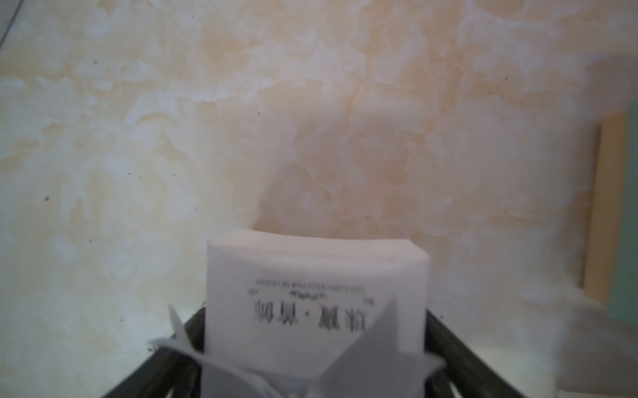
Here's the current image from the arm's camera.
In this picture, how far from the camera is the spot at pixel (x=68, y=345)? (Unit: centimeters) 11.9cm.
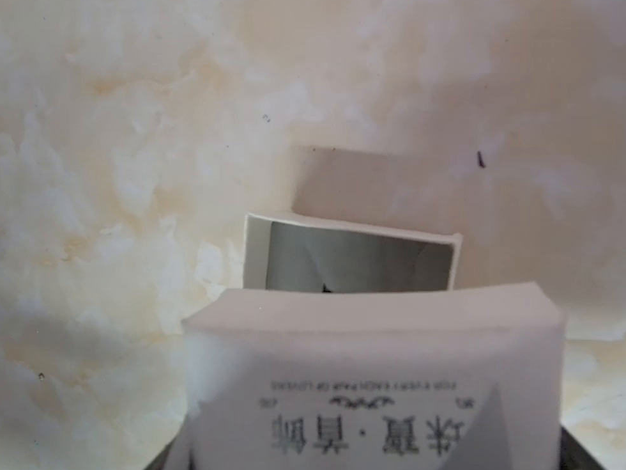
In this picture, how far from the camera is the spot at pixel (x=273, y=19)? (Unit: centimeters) 17.7cm.
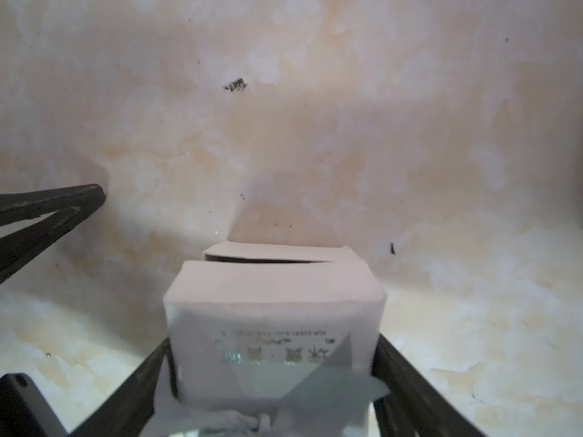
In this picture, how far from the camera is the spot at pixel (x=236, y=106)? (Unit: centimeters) 13.7cm.
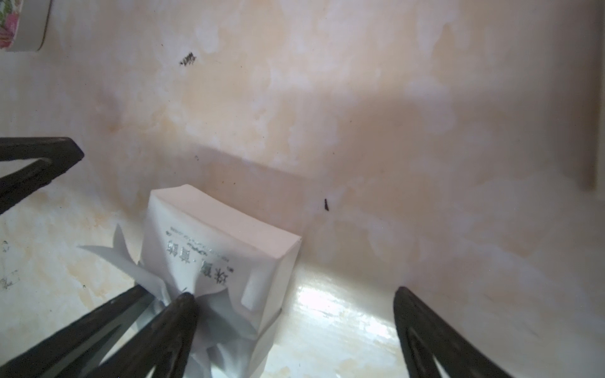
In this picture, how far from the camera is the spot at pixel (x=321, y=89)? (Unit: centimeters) 11.0cm.
